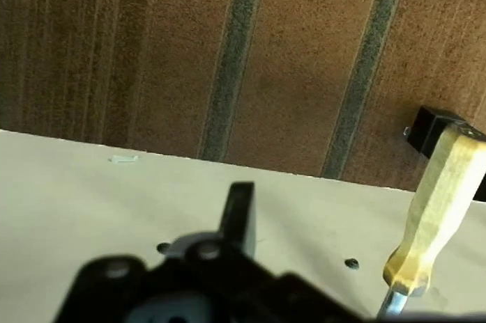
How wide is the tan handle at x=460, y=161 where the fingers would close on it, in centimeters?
That'd be about 3.4 centimeters.
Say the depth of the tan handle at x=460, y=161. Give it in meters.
0.323 meters from the camera.
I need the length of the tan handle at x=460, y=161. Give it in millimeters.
It's about 125 millimeters long.
